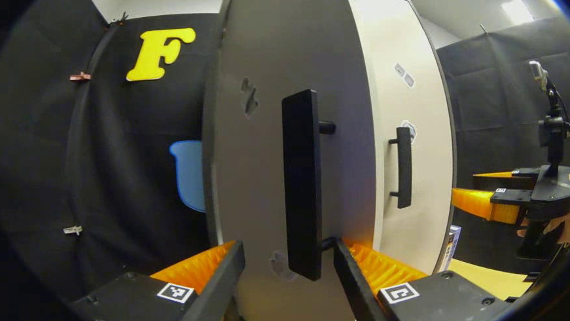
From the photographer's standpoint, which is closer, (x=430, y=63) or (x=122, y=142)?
(x=430, y=63)

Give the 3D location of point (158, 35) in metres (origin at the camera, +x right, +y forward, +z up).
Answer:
(-0.594, 0.667, 0.636)

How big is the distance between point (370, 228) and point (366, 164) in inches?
2.13

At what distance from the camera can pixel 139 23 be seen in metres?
0.610

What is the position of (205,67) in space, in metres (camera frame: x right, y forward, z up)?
(-0.347, 0.775, 0.450)

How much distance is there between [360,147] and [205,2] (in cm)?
119.4

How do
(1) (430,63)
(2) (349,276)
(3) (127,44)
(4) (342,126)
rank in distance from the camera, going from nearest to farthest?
1. (2) (349,276)
2. (4) (342,126)
3. (1) (430,63)
4. (3) (127,44)

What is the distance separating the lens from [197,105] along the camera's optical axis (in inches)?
30.18

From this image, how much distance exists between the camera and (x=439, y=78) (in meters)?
0.354

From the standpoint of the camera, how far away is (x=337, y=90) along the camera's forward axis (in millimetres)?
161

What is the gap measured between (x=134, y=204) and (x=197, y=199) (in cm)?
26.9

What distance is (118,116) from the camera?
0.621 metres

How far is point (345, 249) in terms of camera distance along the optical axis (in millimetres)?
132

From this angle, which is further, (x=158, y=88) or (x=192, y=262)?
(x=158, y=88)

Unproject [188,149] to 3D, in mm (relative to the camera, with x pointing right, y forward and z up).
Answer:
(-376, 751, 45)

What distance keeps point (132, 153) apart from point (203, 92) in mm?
407

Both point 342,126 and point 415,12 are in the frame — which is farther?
point 415,12

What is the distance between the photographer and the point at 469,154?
891mm

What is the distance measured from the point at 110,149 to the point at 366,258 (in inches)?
35.04

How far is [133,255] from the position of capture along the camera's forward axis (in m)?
0.622

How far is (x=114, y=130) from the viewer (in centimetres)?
61.6

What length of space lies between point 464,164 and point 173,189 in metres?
1.529

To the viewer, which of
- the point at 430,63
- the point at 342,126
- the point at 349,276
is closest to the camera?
the point at 349,276
